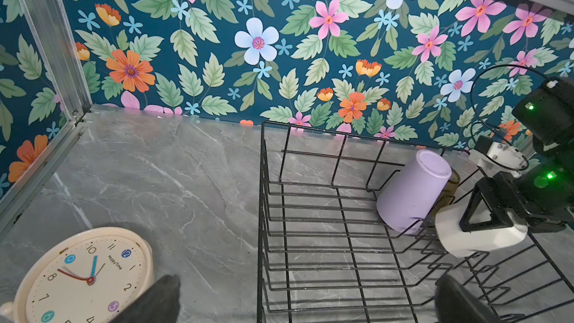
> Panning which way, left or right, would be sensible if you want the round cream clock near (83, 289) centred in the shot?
left
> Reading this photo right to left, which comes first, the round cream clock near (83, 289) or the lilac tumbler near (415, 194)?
the lilac tumbler
